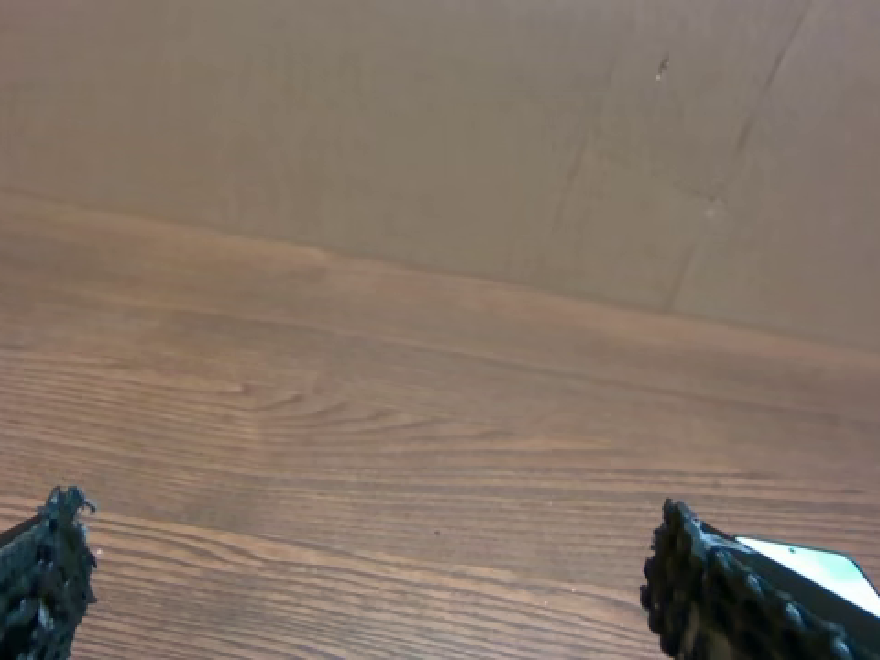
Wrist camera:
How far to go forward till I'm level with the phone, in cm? It's 17.5 centimeters.
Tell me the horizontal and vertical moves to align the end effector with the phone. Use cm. 25.8 centimeters right and 19.9 centimeters down to line up with the phone.
